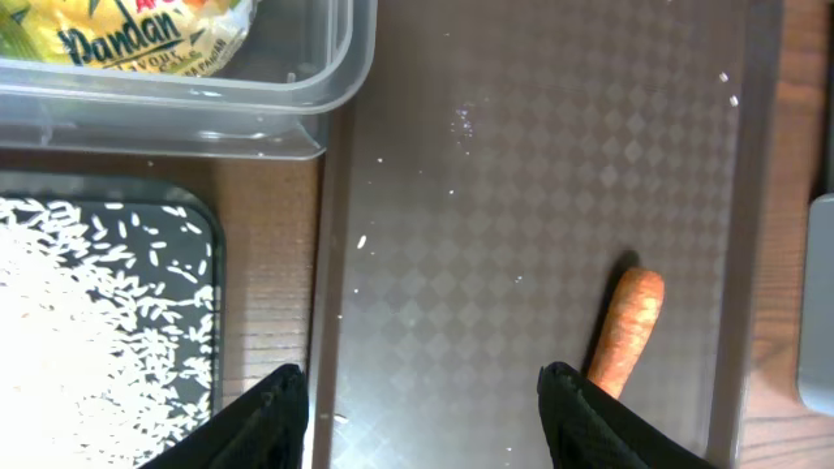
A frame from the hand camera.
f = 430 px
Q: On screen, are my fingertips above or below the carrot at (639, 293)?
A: below
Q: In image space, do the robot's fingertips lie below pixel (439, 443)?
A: no
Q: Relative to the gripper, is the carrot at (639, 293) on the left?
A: no
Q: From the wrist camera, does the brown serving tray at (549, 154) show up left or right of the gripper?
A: right
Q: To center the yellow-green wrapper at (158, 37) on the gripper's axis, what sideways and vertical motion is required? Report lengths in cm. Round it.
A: left: 11cm, up: 7cm
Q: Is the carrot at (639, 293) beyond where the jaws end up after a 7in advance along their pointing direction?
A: no
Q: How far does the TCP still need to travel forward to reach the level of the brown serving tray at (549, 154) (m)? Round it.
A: 0.18m
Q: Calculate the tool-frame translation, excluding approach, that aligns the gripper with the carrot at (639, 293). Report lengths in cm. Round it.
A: right: 13cm, down: 7cm
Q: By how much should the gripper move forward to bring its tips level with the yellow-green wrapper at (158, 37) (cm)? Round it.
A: 12cm
